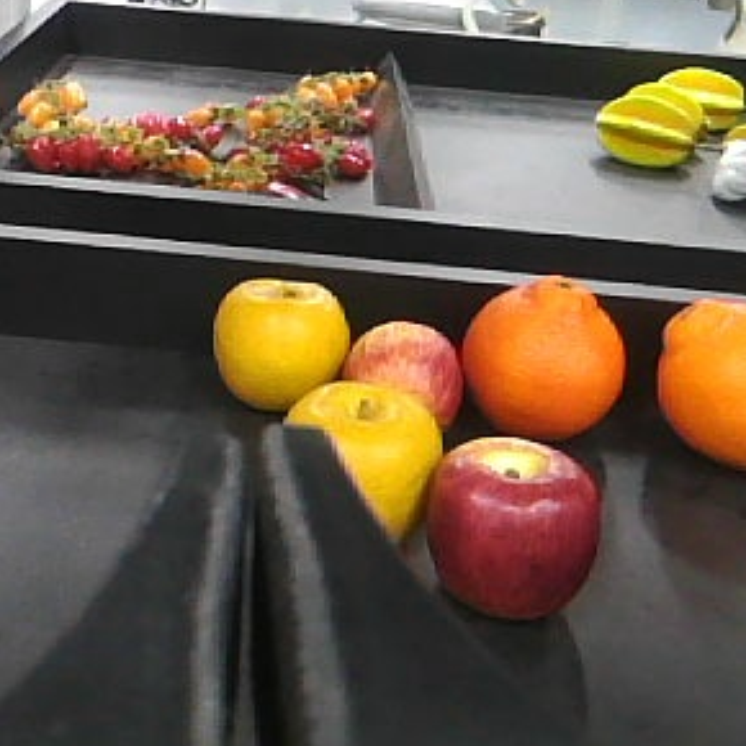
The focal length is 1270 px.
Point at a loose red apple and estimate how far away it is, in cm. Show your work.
Location: (513, 526)
Edge pixels: (513, 438), (513, 618)
Size in the image = 618 − 438 = 180 px
Physical size ≈ 8.2 cm
Depth = focal length × physical size ÷ size in the image = 1270 × 8.2 ÷ 180 = 57.9 cm
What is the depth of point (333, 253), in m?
0.908
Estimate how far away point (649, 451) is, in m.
0.755
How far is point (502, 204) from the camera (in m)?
1.154
